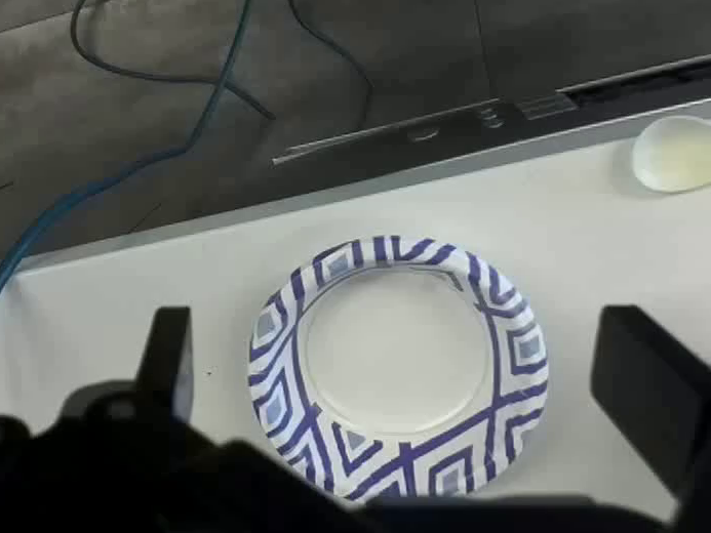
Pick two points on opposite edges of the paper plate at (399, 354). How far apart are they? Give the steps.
True span ≈ 15.0 cm
Edge pixels: (248, 376), (546, 357)
Span in the image = √((546 − 248)² + (376 − 357)²) = 299 px
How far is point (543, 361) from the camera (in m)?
0.373
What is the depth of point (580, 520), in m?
0.094
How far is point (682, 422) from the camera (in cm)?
12.7
